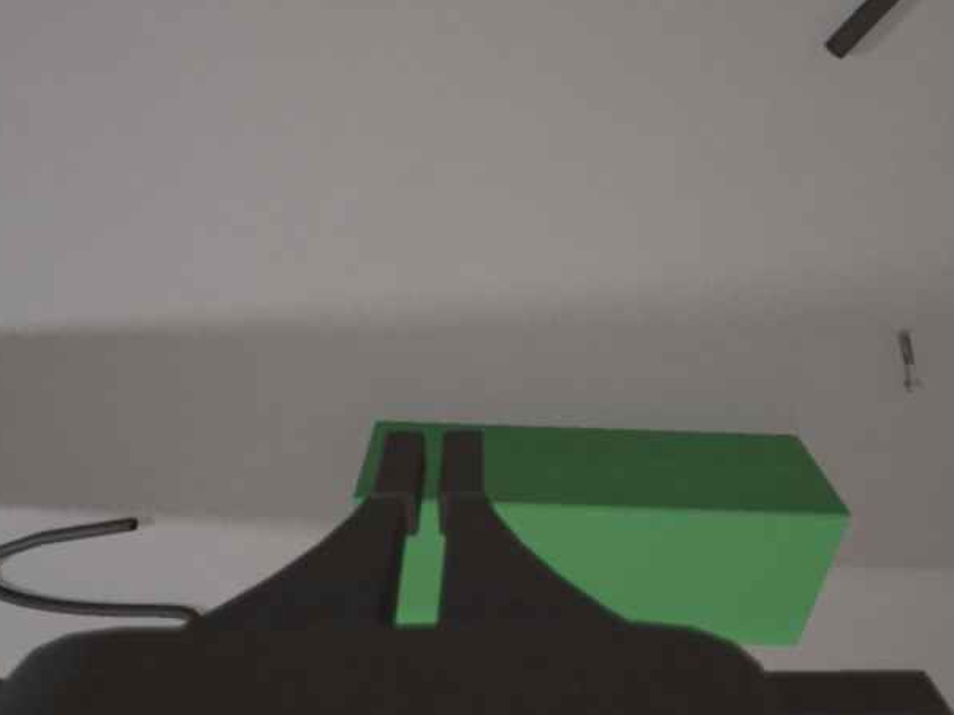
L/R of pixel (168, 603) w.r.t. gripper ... Left.
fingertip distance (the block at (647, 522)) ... 9.2 cm.
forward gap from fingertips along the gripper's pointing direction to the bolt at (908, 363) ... 7.7 cm.
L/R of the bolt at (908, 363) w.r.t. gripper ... Right.
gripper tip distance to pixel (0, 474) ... 20.7 cm.
